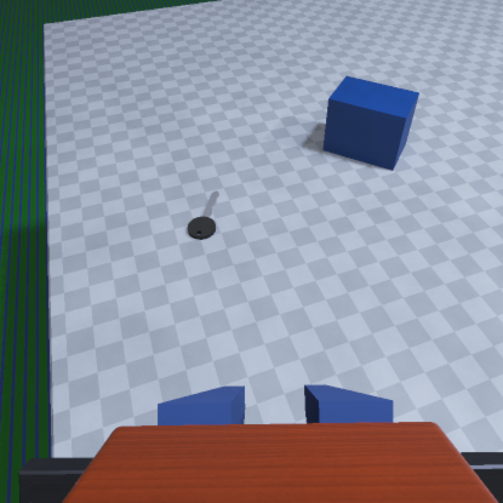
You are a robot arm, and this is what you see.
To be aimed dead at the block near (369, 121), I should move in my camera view up.
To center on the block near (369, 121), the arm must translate right.
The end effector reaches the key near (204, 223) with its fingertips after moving 58 mm to the left, 50 mm up and 229 mm forward.
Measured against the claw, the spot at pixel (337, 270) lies right.
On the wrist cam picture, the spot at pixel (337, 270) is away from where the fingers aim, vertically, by 14 mm up.
